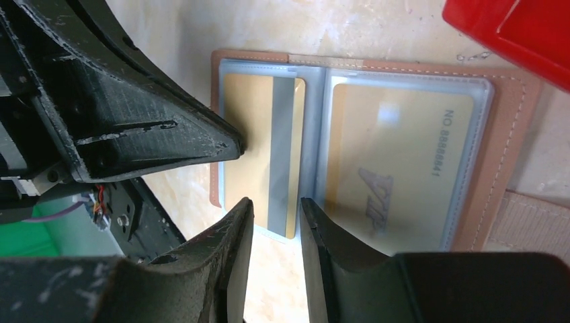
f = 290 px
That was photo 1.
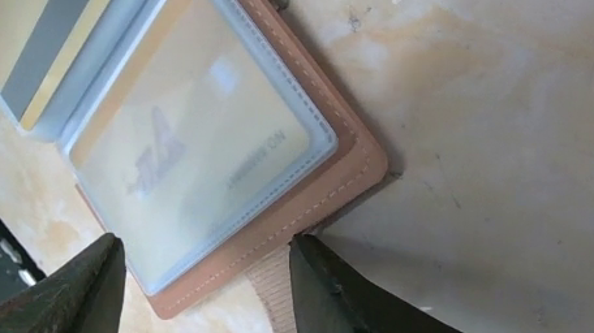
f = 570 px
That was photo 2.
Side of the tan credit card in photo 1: right.
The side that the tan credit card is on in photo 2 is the left.
